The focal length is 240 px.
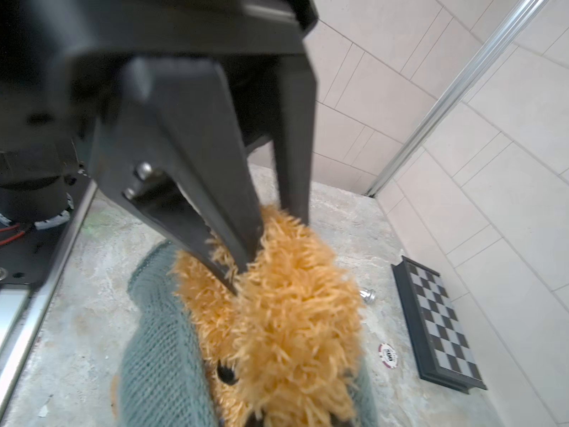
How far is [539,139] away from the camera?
0.485 meters

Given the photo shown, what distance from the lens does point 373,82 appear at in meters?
0.614

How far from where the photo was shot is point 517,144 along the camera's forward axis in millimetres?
517

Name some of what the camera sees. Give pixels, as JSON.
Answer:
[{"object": "garment", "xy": [162, 362]}]

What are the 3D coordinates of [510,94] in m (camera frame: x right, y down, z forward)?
(0.514, -0.250, 0.548)

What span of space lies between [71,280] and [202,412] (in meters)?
0.309

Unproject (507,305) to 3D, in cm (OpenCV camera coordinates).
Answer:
(46.5, 18.0, 47.2)

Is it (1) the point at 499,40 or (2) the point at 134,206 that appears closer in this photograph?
(2) the point at 134,206

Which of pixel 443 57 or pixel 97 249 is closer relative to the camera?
pixel 97 249

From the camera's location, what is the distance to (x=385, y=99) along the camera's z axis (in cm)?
64.9

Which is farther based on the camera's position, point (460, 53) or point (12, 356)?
point (460, 53)

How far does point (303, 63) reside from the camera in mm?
83

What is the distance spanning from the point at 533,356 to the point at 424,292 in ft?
0.672

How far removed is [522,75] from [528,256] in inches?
14.67

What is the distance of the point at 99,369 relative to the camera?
0.249m

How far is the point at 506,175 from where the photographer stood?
20.54 inches

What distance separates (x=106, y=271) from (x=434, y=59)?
30.96 inches

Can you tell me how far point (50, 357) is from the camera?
0.241 metres
